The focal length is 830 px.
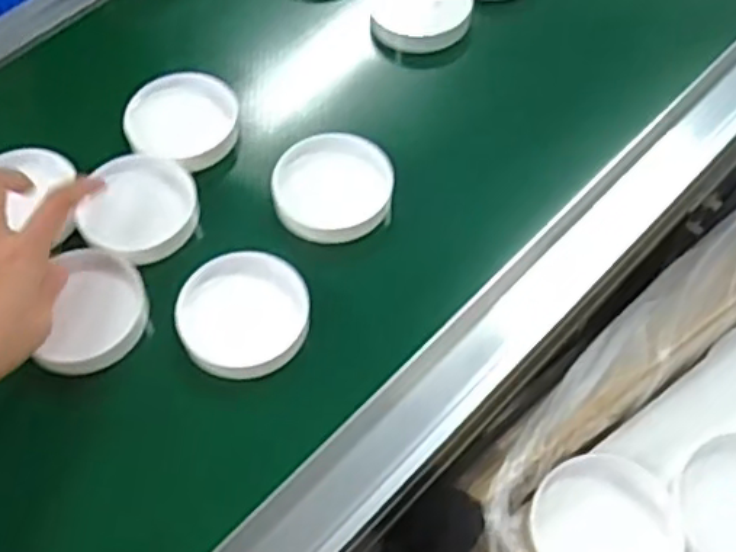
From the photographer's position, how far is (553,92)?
5.030 feet

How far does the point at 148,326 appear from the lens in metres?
0.510

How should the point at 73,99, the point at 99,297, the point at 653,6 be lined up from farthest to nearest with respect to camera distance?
the point at 653,6, the point at 73,99, the point at 99,297

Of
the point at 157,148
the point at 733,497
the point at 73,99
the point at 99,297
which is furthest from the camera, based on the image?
the point at 73,99

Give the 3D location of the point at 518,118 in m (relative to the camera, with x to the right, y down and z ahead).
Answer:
(0.277, -0.290, 1.553)

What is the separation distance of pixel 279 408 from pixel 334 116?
1.124 m

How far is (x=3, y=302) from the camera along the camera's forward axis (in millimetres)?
437

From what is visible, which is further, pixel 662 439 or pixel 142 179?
pixel 142 179

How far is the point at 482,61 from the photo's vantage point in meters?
1.555

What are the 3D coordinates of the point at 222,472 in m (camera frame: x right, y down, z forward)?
(-0.086, 0.116, 0.488)

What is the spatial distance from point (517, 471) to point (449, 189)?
118.2cm

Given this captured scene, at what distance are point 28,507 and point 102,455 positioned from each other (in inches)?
1.96

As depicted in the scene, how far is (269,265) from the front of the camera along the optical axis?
510 mm

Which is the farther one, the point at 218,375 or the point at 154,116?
the point at 154,116

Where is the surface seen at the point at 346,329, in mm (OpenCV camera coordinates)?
(-41, 99, 1563)

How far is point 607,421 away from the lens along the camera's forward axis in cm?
47.1

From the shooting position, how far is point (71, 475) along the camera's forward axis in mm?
478

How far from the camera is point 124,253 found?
0.523 meters

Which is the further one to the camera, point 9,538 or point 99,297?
point 99,297

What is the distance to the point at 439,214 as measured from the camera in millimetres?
1610

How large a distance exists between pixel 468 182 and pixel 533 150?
132 millimetres

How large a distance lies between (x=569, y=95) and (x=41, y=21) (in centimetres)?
108.0

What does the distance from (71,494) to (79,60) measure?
0.505 metres
